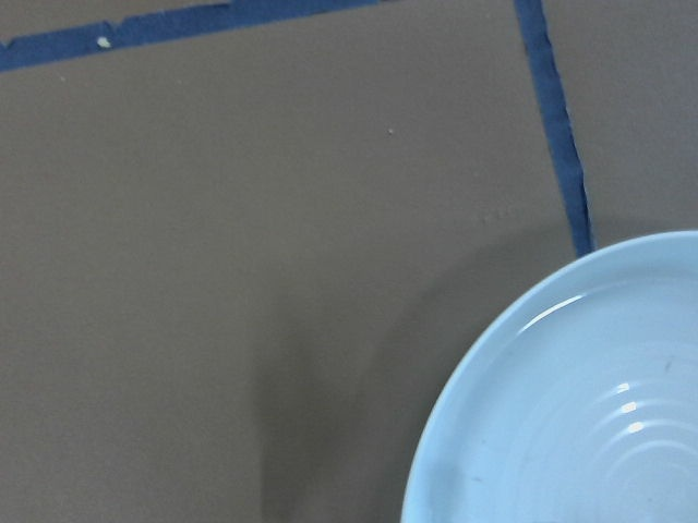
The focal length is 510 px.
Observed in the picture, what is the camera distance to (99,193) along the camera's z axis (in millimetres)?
155

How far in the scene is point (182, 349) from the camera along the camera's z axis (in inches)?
6.15

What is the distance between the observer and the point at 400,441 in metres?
0.163

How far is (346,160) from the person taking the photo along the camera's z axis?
0.538ft

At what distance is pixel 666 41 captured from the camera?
7.03 inches

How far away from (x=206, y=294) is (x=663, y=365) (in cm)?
14.9

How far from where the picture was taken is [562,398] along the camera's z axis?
0.161m

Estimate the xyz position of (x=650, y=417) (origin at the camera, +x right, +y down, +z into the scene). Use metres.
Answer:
(0.097, 0.050, 0.163)

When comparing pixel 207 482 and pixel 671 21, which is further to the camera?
pixel 671 21

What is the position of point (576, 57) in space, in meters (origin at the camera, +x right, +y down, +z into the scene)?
(0.078, -0.071, 0.174)

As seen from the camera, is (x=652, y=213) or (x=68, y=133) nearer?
(x=68, y=133)

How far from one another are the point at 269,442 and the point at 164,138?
0.329 ft

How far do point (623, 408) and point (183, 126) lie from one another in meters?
0.166

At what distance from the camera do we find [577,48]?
0.174 m

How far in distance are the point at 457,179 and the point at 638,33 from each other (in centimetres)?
8.5

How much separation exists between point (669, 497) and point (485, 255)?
0.097 m

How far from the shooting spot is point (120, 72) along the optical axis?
0.157 meters

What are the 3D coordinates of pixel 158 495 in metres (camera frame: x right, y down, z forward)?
(-0.058, 0.070, 0.154)

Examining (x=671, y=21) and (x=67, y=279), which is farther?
(x=671, y=21)

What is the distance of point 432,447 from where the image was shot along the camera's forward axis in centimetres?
15.9

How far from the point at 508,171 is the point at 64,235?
0.142m
